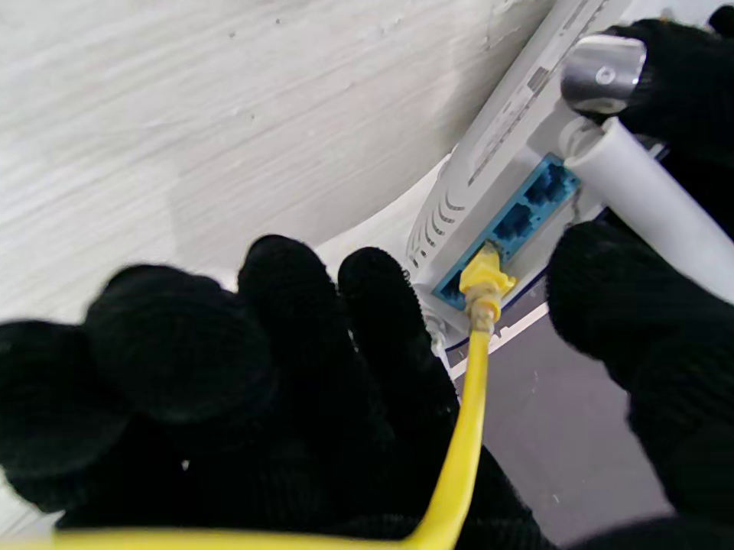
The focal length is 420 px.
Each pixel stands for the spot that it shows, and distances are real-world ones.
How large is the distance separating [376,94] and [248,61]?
59 mm

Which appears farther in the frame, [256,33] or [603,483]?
[603,483]

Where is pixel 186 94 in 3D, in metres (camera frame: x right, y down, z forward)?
(-0.050, -0.050, 0.119)

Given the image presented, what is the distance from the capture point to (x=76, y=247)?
0.440ft

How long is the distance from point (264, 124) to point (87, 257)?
7.2 cm

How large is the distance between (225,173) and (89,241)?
0.05 meters

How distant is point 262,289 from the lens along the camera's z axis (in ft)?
0.30

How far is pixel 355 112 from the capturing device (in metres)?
0.17

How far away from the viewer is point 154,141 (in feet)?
0.41

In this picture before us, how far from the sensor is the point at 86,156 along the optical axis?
11.5cm

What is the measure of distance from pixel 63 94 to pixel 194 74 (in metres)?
0.03

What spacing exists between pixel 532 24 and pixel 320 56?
0.12 m

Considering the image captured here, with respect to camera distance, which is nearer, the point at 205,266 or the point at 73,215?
the point at 73,215

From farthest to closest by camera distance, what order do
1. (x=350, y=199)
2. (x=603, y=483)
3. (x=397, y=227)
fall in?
(x=603, y=483), (x=397, y=227), (x=350, y=199)

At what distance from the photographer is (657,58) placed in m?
0.10

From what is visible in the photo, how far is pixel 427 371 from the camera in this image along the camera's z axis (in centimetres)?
10.7

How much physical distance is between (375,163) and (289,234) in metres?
0.05

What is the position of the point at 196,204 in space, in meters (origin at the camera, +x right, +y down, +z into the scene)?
(-0.060, -0.025, 0.151)

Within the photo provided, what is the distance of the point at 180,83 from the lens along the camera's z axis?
0.12m

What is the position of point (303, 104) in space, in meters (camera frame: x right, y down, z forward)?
(-0.022, -0.060, 0.147)

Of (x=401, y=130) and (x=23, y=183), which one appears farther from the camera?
(x=401, y=130)

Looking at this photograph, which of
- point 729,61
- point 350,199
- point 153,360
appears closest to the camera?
point 153,360

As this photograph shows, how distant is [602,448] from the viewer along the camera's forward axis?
1.476ft
